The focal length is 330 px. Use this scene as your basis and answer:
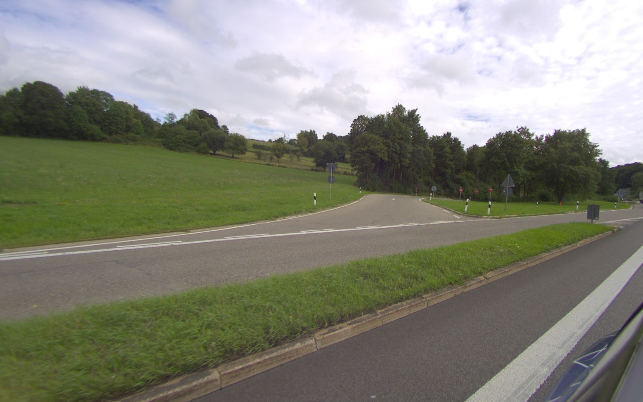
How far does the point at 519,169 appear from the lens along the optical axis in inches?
2549

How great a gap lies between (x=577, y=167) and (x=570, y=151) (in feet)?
12.2

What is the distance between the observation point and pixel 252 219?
15.2 meters

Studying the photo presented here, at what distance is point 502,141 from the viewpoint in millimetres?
67732

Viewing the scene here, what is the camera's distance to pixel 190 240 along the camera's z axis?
9754mm

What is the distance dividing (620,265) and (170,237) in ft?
38.0

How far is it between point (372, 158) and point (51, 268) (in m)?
59.0

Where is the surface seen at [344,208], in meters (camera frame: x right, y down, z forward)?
(1.90, 0.79, 23.49)

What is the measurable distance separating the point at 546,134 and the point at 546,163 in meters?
6.48

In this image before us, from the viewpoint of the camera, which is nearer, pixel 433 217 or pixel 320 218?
pixel 320 218

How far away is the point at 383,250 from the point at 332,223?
6.44 meters

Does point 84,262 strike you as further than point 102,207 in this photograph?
No

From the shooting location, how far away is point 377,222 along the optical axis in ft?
52.9

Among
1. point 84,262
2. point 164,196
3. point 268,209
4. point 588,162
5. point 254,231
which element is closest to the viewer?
point 84,262

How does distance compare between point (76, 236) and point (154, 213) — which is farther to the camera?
point (154, 213)

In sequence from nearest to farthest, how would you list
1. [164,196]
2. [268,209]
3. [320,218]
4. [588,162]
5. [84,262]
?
[84,262] → [320,218] → [268,209] → [164,196] → [588,162]

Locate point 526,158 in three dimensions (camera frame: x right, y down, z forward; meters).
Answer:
(42.53, -7.62, 67.44)

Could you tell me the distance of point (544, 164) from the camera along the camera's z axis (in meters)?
70.1

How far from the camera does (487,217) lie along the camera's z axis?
2183 centimetres

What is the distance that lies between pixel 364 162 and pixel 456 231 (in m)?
47.6

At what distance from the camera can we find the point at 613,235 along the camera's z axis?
44.1 feet

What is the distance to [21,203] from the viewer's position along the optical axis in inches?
593

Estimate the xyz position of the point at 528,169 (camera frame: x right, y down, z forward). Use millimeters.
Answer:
(44781, -5748, 70356)
